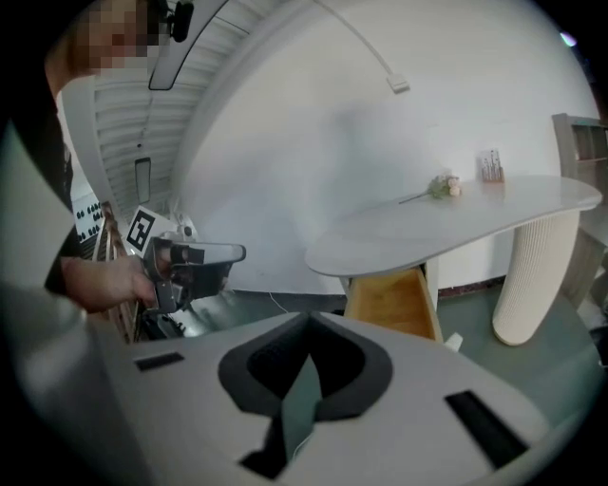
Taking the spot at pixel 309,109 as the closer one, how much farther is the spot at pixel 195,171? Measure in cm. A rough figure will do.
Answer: 83cm
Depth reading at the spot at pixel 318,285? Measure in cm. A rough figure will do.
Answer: 129cm
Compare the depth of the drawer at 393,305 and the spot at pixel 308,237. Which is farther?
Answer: the spot at pixel 308,237
